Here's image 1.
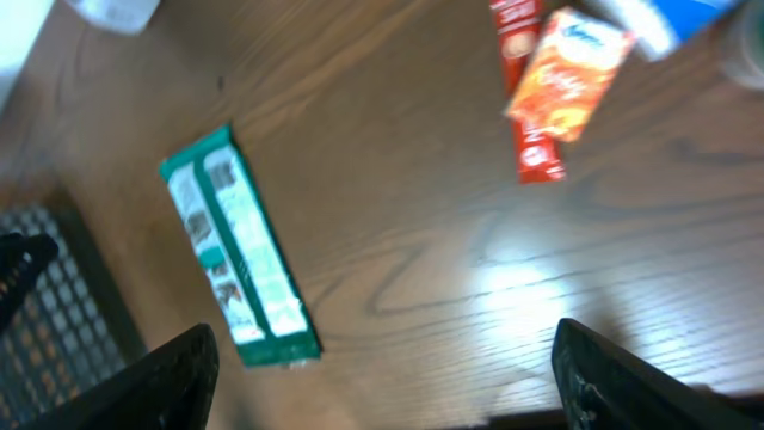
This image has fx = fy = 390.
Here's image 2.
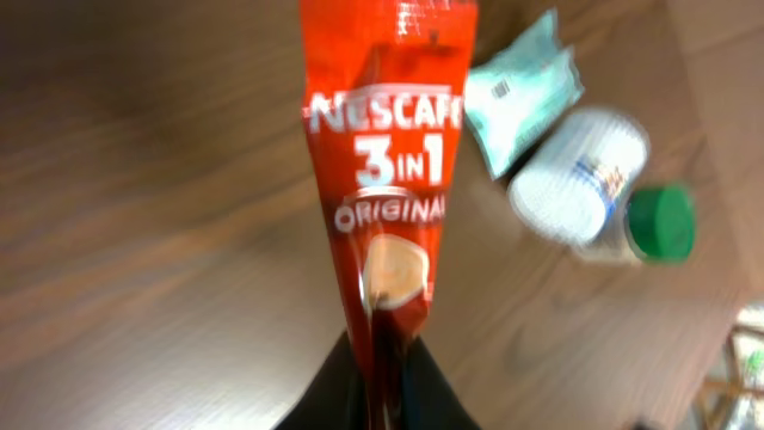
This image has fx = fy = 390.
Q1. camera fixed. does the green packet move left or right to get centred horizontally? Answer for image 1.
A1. right

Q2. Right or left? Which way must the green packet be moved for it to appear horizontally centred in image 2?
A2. left

